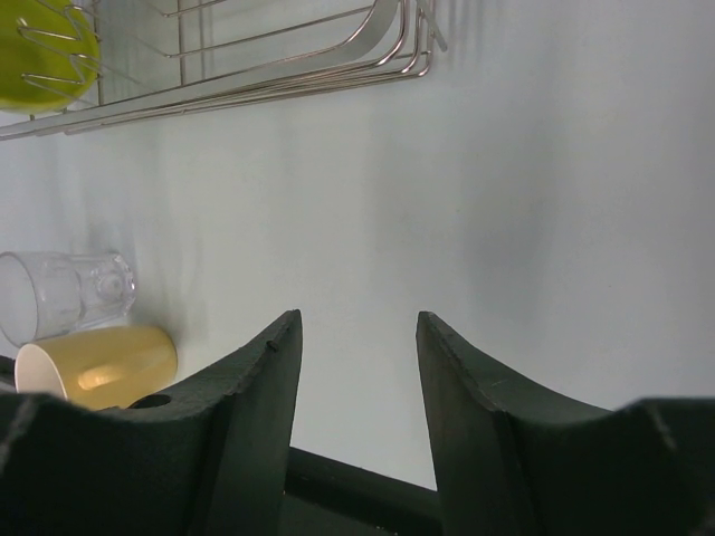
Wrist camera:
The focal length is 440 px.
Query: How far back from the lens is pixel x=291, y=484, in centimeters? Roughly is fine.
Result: 36 centimeters from the camera.
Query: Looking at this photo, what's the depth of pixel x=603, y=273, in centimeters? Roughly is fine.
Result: Roughly 23 centimeters.
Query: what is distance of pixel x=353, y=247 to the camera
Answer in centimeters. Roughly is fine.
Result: It's about 30 centimeters away.
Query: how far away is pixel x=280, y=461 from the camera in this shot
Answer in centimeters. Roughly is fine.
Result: That's 11 centimeters.
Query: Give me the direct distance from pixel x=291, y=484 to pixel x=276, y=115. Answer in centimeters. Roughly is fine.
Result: Estimated: 29 centimeters.
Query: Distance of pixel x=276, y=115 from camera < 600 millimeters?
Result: Yes
